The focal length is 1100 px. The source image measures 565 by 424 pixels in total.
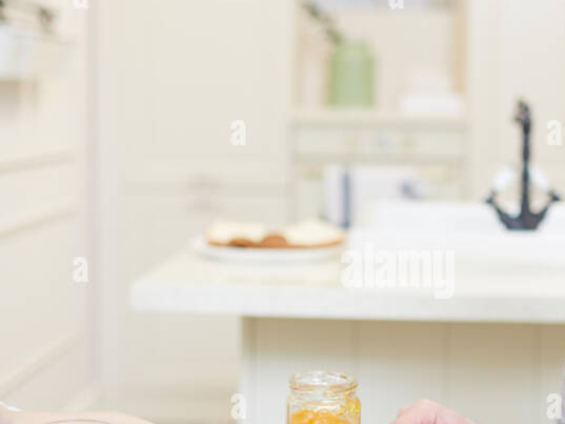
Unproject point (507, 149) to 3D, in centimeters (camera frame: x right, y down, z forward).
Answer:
(93, -26, 456)

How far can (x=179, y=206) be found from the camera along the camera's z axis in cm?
473

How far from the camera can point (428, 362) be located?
2160 millimetres

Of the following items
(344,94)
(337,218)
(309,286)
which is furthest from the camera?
(344,94)

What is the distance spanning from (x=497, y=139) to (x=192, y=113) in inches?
49.9

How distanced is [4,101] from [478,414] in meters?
2.00

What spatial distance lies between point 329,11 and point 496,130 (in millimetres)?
1047

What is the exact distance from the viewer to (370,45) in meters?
5.14

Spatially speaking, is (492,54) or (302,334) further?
(492,54)

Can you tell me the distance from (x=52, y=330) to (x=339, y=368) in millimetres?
2156

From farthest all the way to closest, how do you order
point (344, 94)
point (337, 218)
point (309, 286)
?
point (344, 94), point (337, 218), point (309, 286)

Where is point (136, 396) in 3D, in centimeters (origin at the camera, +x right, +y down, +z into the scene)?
(-63, 79, 479)

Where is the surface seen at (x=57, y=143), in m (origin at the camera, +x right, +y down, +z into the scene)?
(-0.81, -0.24, 4.18)

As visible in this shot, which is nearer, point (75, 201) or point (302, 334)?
point (302, 334)

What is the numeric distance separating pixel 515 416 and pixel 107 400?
294cm

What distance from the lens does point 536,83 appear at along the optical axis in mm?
4540

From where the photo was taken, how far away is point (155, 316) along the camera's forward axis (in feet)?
15.6

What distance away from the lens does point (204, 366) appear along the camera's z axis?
474cm

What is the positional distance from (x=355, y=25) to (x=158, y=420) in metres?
1.98

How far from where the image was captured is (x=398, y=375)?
217cm

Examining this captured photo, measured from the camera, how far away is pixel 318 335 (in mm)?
2151

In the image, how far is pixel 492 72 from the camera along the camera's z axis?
15.0 ft

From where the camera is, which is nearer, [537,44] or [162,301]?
[162,301]
